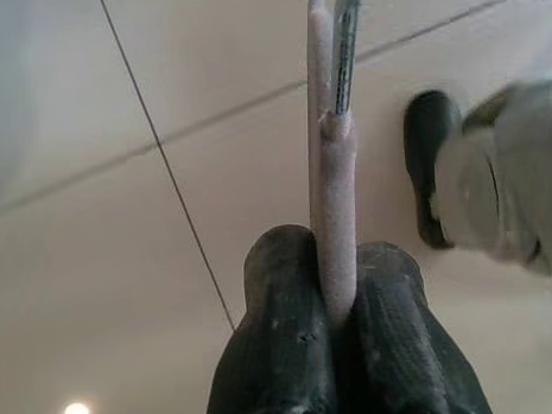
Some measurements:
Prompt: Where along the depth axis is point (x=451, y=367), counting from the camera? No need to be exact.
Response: 61 millimeters or so.

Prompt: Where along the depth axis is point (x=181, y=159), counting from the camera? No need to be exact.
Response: 645 millimeters or so.

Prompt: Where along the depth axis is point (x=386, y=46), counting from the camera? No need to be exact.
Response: 583 millimeters or so.

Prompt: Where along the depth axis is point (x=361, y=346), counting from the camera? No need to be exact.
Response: 65 millimeters or so.

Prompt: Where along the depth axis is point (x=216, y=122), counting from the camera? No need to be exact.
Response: 630 millimeters or so.

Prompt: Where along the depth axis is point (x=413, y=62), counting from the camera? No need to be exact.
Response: 581 millimeters or so.

